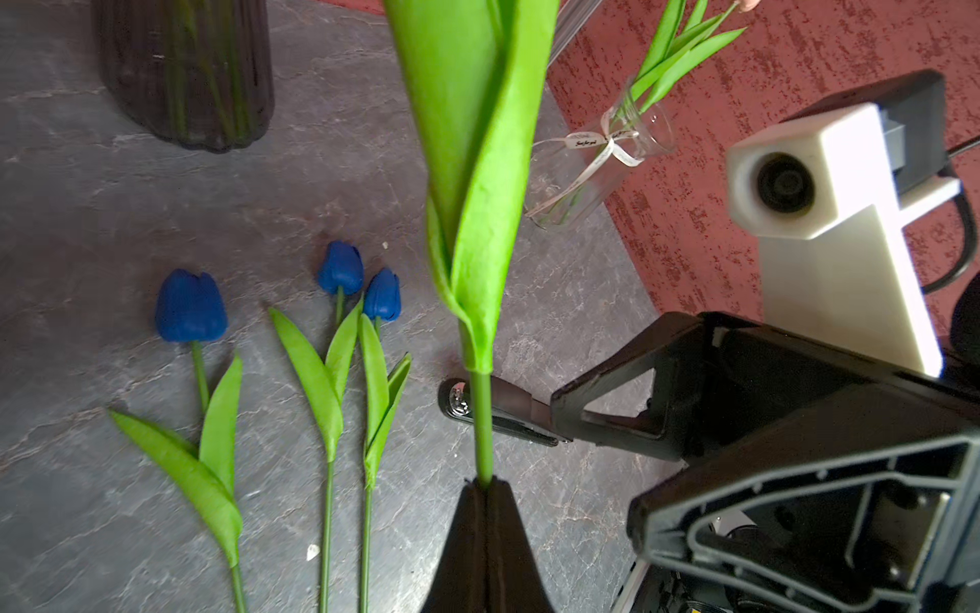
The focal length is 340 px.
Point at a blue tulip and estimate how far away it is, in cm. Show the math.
Position in the image: (192, 317)
Edges: (191, 273), (191, 340)
Apparent size = 340 - 273 = 67 px
True size ≈ 4.0 cm
Distance = focal length * true size / apparent size = 340 * 4.0 / 67 = 20.3 cm
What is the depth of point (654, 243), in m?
0.657
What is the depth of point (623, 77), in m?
0.613
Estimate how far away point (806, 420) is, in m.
0.095
